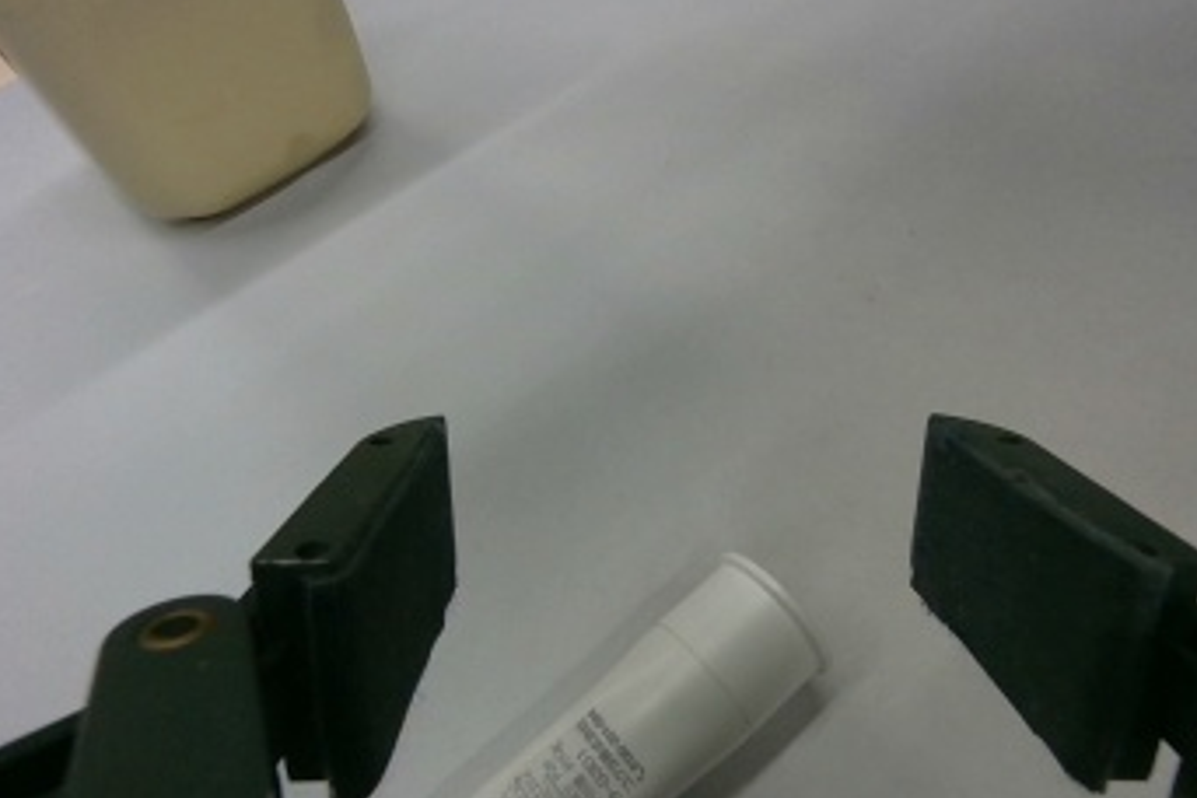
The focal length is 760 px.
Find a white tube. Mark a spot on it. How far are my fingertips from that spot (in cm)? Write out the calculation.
Where the fingertips would meet: at (687, 463), depth ≈ 11.4 cm
White tube: at (624, 729), depth ≈ 11.9 cm
Ahead = object depth − fingertip depth = 11.9 − 11.4 = 0.5 cm
Right of the fingertips ≈ -0.9 cm
Down from the fingertips ≈ 4.2 cm
Distance = √(ahead² + right² + down²) = √(0.5² + (-0.9)² + 4.2²) = 4.3 cm
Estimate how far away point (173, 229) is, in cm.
23.6
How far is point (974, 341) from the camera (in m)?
0.184
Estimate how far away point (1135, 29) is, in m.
0.251
